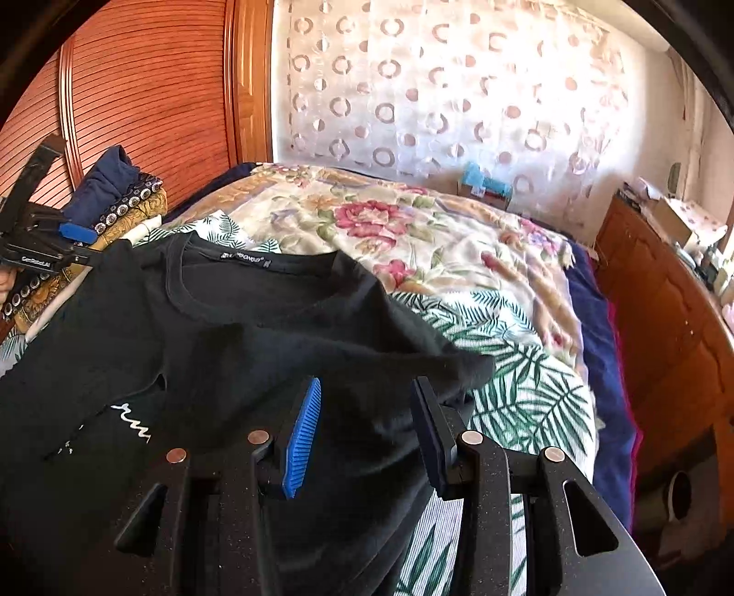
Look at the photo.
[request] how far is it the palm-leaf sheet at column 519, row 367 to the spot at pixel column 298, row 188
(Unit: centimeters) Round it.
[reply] Straight line: 103 cm.
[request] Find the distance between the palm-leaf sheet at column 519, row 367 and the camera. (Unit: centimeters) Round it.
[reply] Approximately 19 cm.
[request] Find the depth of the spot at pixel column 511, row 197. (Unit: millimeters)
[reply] Close to 1507 mm.
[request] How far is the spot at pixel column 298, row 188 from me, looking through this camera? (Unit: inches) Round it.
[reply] It's roughly 39 in from the lens.
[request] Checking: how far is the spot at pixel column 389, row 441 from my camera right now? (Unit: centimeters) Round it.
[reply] It's roughly 13 cm from the lens.
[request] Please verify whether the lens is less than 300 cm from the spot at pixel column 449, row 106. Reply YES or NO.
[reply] YES.
